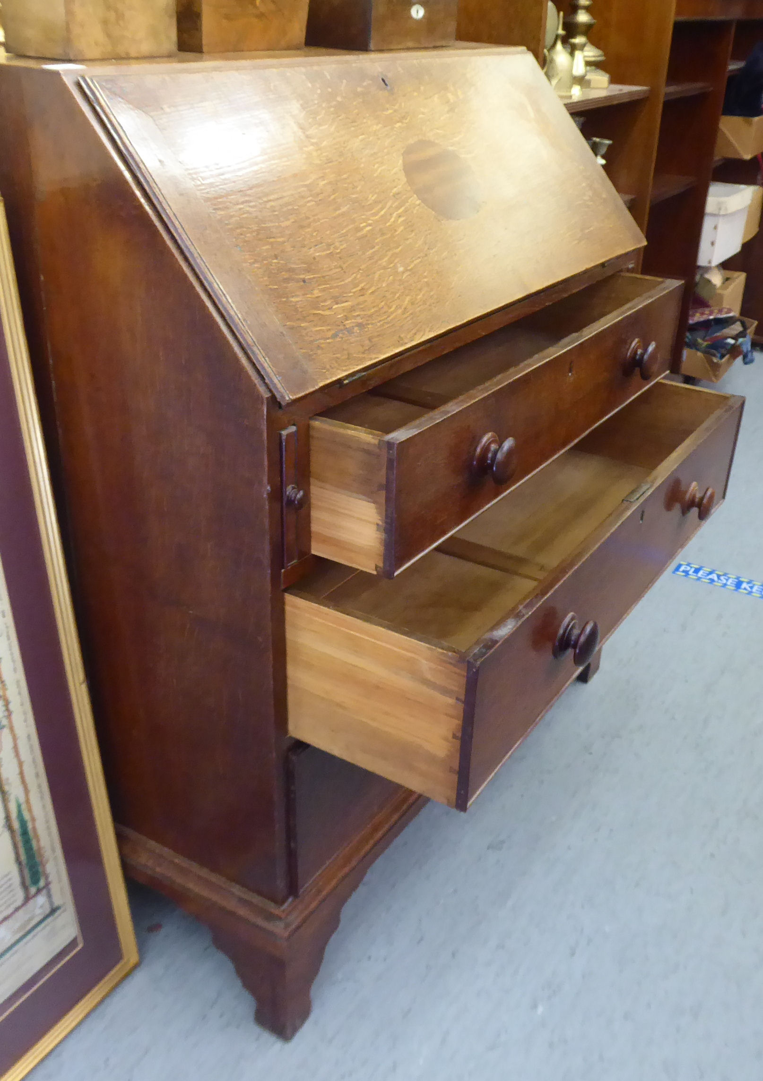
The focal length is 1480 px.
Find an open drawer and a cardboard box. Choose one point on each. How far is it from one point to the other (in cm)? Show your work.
Open drawer: at (503, 602), depth ≈ 214.2 cm
Cardboard box: at (710, 363), depth ≈ 395.6 cm
Difference across the image ≈ 89.8 cm
Depth difference = 395.6 − 214.2 = 181.4 cm
Total distance = √(difference across the image² + depth difference²) = √(89.8² + 181.4²) = 202.4 cm
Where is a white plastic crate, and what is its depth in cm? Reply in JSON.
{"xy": [724, 222], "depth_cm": 391.7}
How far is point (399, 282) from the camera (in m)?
1.980
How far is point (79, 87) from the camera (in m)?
1.826
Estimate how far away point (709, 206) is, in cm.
385.9
